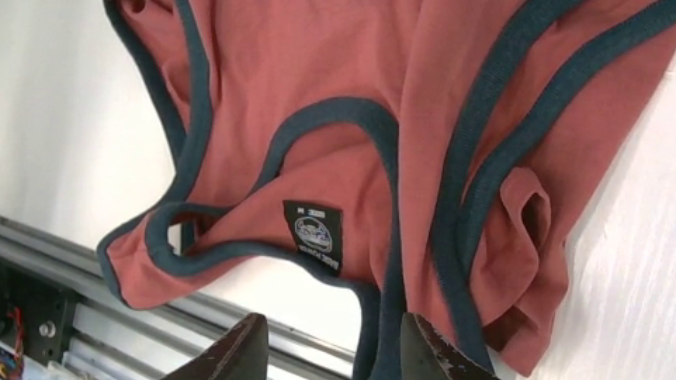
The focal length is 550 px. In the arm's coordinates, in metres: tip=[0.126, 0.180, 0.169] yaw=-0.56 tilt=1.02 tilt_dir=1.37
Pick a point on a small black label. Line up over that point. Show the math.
Small black label: at (314, 224)
Going straight down, the gripper lands at: (469, 304)
Error right in the image ≈ -0.097 m
Error up in the image ≈ 0.043 m
Image right, in the arm's axes = (cos(yaw), sin(yaw)) = (cos(-0.56), sin(-0.56)) = (0.847, -0.531)
Image up, in the arm's axes = (-sin(yaw), cos(yaw)) = (0.531, 0.847)
Move = error right × image right + error up × image up = -0.097 × (0.847, -0.531) + 0.043 × (0.531, 0.847) = (-0.059, 0.088) m
Goal = tip + move = (0.126, 0.180) + (-0.059, 0.088) = (0.067, 0.268) m
Distance to move = √((-0.059)² + 0.088²) = 0.106 m
Lined up to begin with (within 0.02 m)? 0.106 ≥ 0.02, so no
